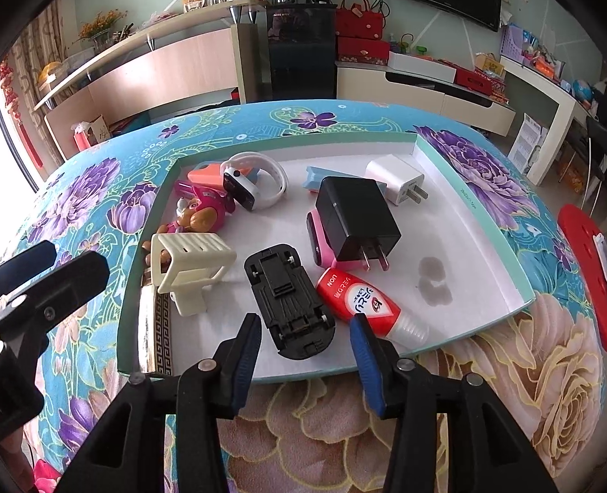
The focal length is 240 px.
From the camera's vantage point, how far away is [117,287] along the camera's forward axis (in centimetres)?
16.8

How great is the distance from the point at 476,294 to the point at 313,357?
0.443ft

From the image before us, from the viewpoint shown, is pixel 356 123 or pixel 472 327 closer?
pixel 472 327

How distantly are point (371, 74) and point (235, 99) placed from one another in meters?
0.786

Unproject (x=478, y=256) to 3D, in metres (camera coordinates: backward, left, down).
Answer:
(-0.173, -0.155, 0.007)

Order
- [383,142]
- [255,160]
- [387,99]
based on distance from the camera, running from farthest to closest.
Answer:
[387,99], [383,142], [255,160]

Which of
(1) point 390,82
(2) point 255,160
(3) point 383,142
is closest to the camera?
(2) point 255,160

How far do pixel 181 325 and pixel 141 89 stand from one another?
1682 millimetres

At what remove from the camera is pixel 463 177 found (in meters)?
0.242

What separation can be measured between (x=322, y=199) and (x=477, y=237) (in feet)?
0.493

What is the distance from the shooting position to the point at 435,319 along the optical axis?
0.471 ft

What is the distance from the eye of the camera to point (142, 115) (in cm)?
126.9

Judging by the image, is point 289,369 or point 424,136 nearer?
point 289,369

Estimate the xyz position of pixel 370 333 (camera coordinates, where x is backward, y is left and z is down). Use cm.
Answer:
(-9.4, -2.8, 3.6)

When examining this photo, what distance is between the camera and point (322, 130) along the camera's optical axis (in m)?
0.305

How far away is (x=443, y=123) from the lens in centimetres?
33.8

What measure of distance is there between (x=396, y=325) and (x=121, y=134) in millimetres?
1764

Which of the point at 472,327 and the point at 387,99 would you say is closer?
the point at 472,327

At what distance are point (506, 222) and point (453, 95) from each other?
1.411m

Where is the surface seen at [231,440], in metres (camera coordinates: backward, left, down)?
(-0.102, 0.043, 0.113)

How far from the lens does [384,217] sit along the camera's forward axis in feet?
0.470

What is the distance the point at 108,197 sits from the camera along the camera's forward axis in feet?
0.825

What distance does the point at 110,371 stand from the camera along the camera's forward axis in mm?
121
